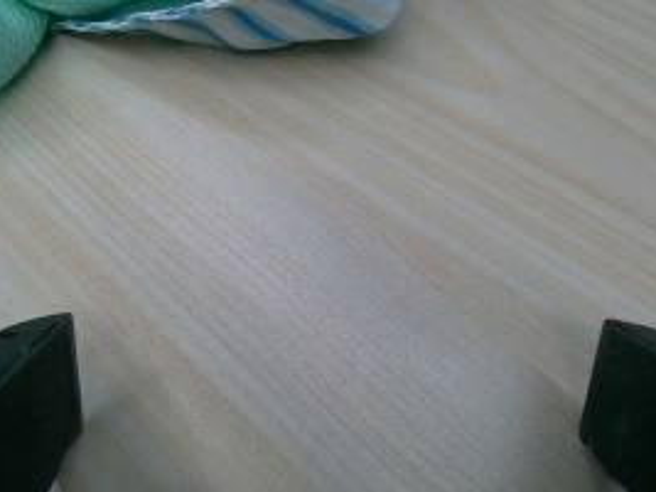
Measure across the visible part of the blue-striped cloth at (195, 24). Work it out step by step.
Real size ~ 8.8 cm
Edges: (55, 24), (386, 24)
Size in the image = 386 - 55 = 331 px
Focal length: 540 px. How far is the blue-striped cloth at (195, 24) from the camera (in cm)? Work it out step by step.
Depth = focal length * real size / size in the image = 540 * 8.8 / 331 = 14.4 cm
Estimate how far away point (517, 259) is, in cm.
11.5
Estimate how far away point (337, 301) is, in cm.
11.0
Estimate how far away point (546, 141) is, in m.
0.130
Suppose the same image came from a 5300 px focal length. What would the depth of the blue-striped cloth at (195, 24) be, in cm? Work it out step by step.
Depth = focal length * real size / size in the image = 5300 * 8.8 / 331 = 140.9 cm
